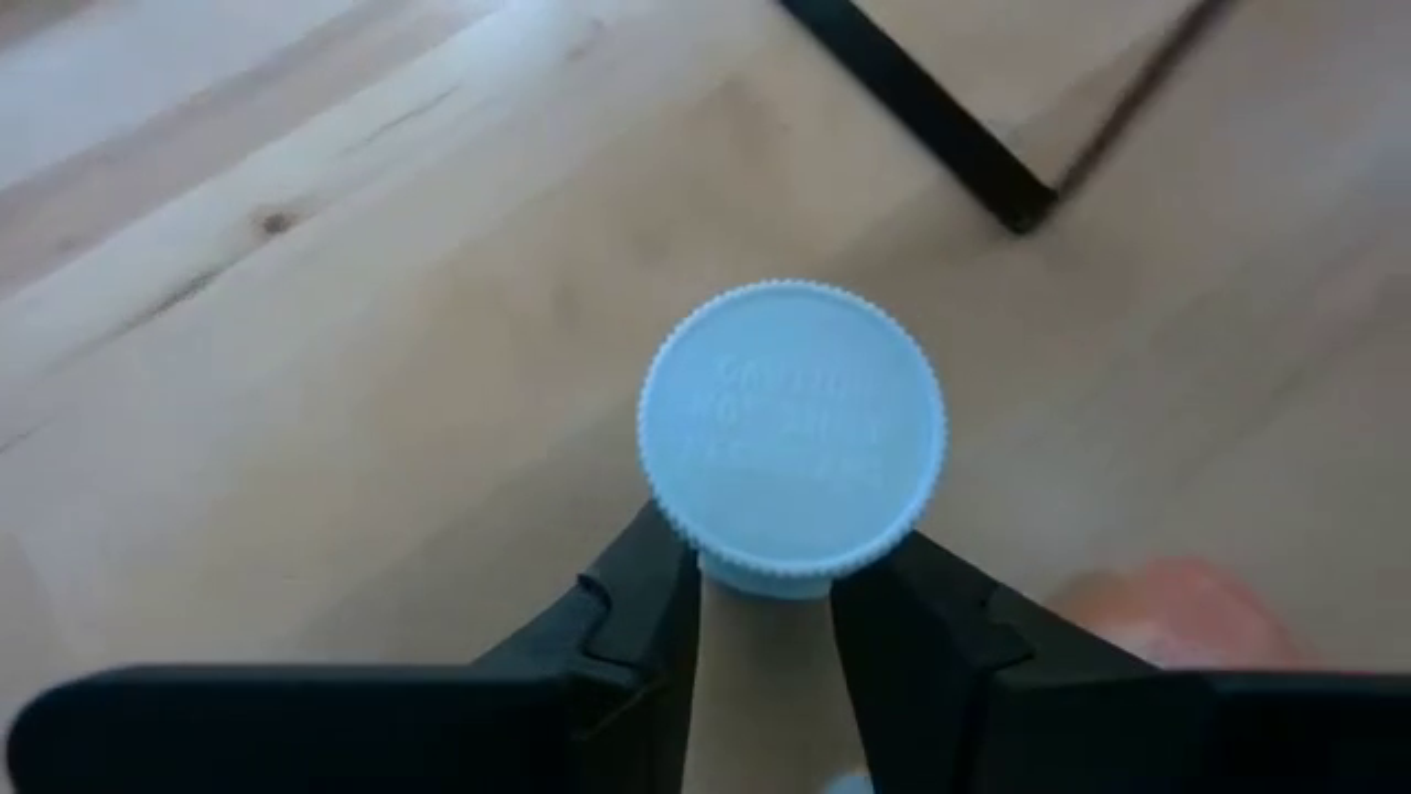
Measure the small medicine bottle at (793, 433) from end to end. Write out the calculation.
Actual span ≈ 3.0 cm
Edge pixels: (701, 305), (881, 556)
Span in pixels = √((881 − 701)² + (556 − 305)²) = 309 px
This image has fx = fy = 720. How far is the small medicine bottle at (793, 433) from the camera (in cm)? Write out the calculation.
Depth = focal length × actual span ÷ span in pixels = 720 × 3.0 ÷ 309 = 7.0 cm
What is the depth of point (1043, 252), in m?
0.13
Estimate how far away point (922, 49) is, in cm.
14.3
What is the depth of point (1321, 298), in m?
0.13
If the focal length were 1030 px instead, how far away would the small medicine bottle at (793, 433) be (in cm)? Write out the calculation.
Depth = focal length × actual span ÷ span in pixels = 1030 × 3.0 ÷ 309 = 10.0 cm
